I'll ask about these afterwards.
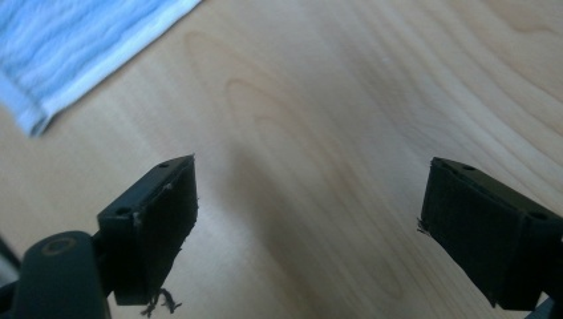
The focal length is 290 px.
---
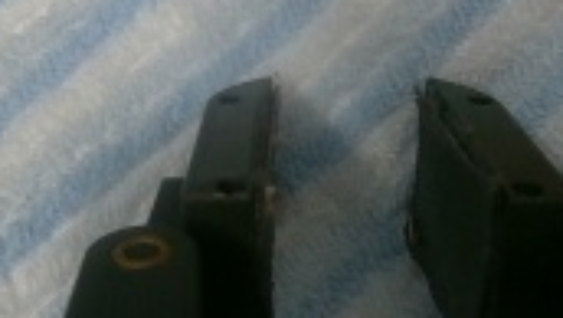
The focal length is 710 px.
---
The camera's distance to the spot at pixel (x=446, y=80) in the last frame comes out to 0.101 m.
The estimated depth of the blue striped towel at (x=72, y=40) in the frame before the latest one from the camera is 0.135 m.
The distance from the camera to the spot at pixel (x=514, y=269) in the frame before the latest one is 0.063 m.
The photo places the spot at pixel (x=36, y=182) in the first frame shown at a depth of 0.135 m.
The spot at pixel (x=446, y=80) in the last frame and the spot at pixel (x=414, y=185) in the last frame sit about 0.016 m from each other.
